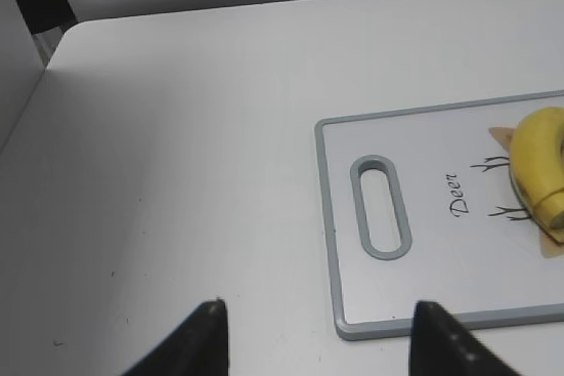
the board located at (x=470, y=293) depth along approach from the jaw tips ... 215 mm.
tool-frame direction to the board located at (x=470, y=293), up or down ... Down.
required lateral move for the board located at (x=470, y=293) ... Right.
